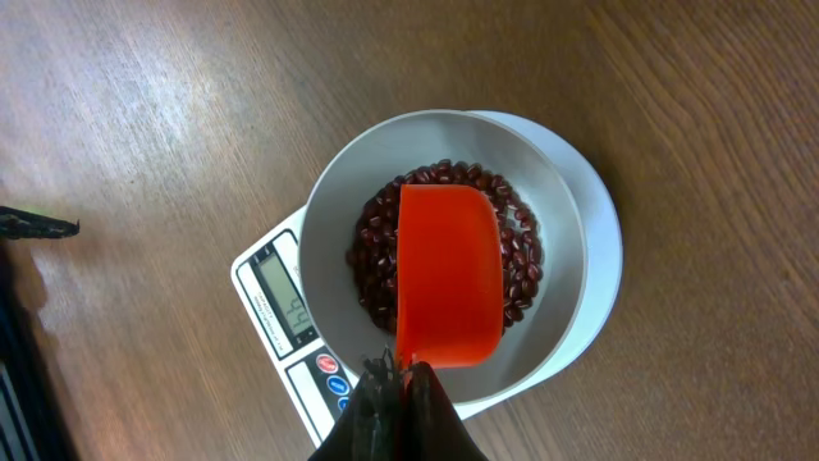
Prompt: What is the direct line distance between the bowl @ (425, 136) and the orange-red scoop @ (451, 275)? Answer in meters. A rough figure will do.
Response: 0.10 m

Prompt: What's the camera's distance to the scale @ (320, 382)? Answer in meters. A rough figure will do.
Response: 0.26 m

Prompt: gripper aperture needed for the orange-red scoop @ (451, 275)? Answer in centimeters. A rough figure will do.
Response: 3 cm

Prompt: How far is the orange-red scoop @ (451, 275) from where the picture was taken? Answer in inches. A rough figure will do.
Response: 4 in

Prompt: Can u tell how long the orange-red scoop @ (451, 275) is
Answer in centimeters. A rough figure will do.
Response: 5 cm

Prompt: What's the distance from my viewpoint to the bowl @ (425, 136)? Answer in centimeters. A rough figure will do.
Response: 19 cm

